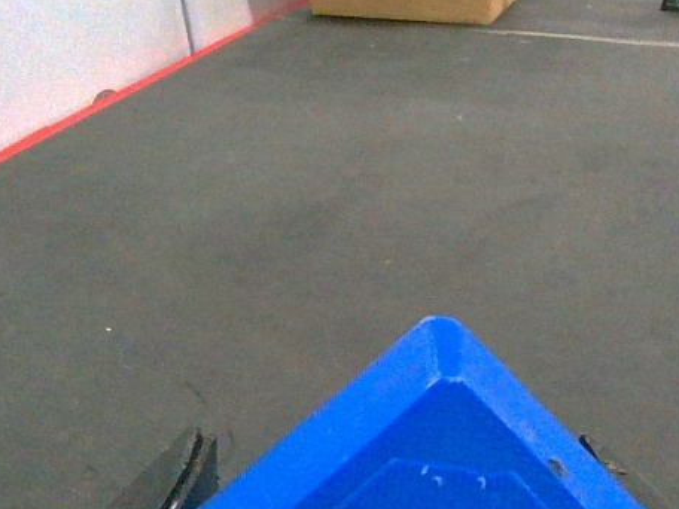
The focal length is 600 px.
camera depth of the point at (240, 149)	0.899 m.
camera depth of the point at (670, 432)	0.428 m.
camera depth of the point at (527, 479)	0.061 m.
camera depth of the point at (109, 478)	0.419 m.
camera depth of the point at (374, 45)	1.311 m.
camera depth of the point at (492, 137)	0.888 m.
